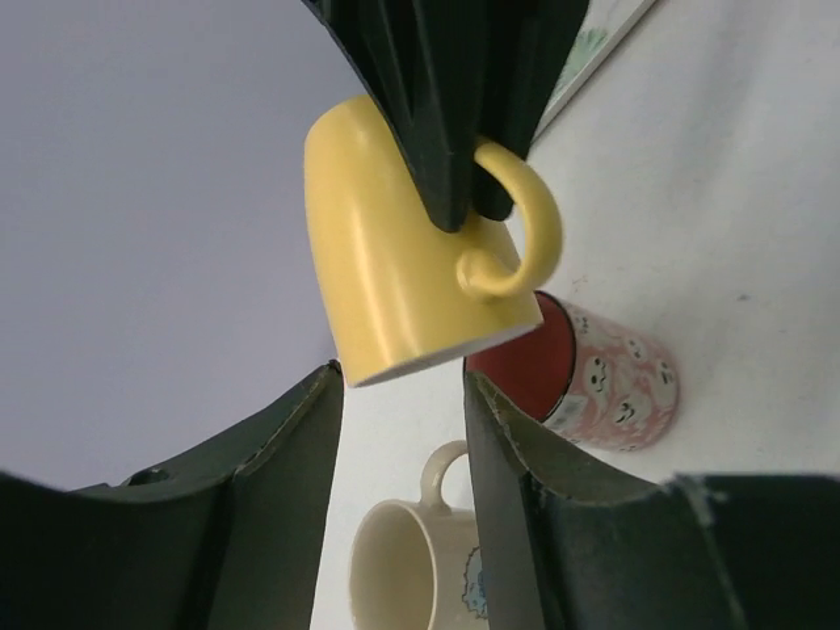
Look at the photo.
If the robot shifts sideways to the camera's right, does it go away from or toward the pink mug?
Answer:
toward
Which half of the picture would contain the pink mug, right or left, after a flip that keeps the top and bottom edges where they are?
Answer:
left
